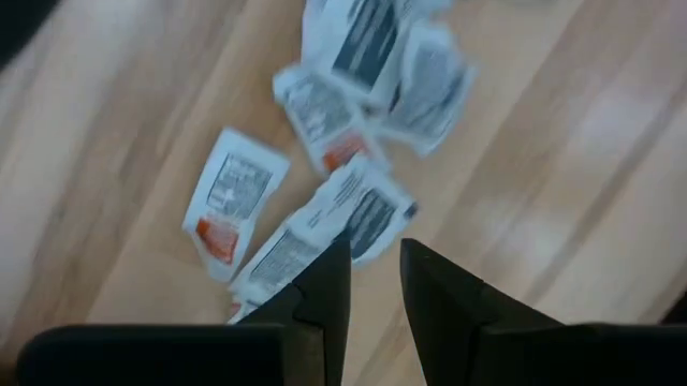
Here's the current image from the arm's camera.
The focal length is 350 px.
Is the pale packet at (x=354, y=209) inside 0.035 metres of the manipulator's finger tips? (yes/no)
no
